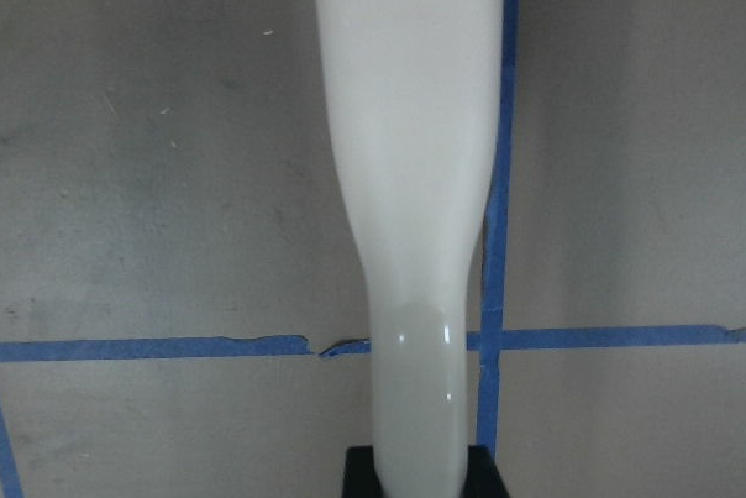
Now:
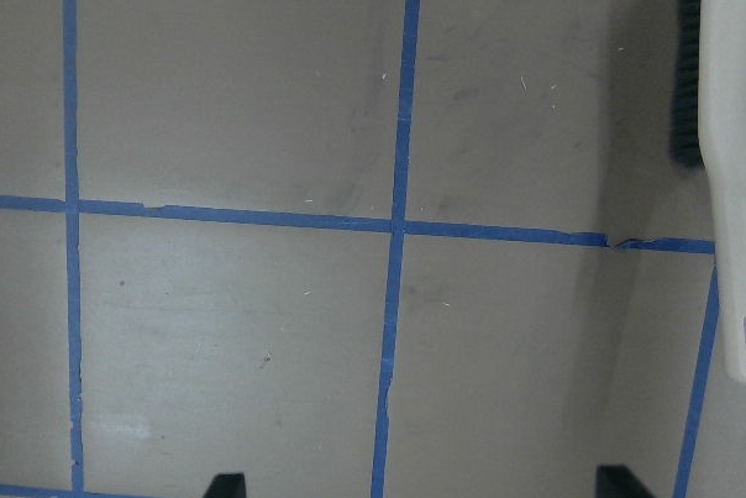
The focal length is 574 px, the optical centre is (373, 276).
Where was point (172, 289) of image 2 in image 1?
out of view
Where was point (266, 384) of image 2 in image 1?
out of view
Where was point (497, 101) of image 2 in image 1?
[74, 143]
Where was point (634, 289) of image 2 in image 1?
[364, 410]
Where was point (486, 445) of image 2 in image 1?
out of view
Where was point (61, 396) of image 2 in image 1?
out of view
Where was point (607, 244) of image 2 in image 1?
[308, 350]
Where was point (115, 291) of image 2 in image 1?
out of view
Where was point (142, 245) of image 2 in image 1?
out of view
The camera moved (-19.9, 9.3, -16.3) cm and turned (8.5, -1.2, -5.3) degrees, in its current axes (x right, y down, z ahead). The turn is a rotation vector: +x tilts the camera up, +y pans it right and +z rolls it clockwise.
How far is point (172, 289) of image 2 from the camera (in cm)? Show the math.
Match in image 1: out of view, so can't triangulate
Estimated depth ≈ 43.6 cm
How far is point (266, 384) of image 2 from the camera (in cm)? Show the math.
Match in image 1: out of view, so can't triangulate
Estimated depth ≈ 44.7 cm
